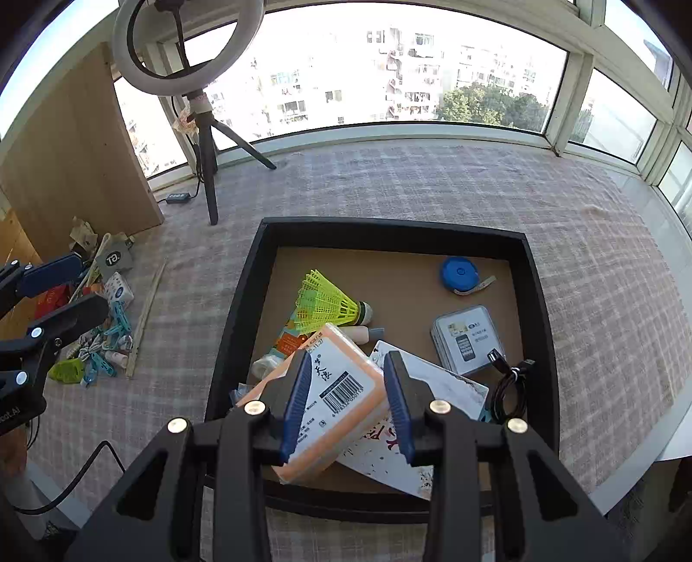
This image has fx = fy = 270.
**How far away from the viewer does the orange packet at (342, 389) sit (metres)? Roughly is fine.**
The orange packet at (342, 389) sits about 0.18 m away.

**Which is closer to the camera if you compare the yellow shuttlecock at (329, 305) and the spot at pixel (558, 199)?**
The closer one is the yellow shuttlecock at (329, 305).

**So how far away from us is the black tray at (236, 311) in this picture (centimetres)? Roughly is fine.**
About 27 cm.

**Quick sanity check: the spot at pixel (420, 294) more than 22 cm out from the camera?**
Yes.

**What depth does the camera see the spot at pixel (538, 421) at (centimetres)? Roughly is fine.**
Approximately 20 cm.

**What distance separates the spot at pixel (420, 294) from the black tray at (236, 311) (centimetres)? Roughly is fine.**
Roughly 21 cm.

